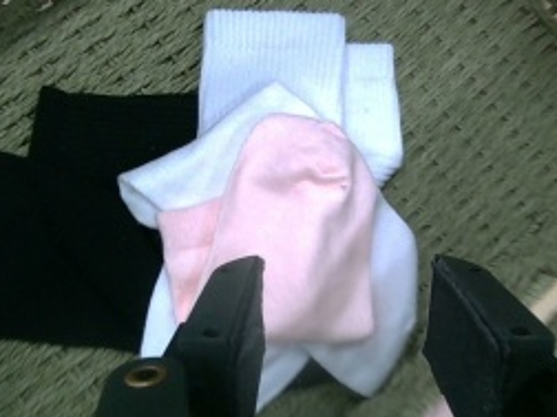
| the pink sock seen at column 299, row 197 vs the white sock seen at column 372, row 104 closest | the pink sock |
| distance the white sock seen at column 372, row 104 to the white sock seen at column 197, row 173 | 10 centimetres |
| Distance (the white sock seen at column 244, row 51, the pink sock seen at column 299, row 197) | 9 centimetres |
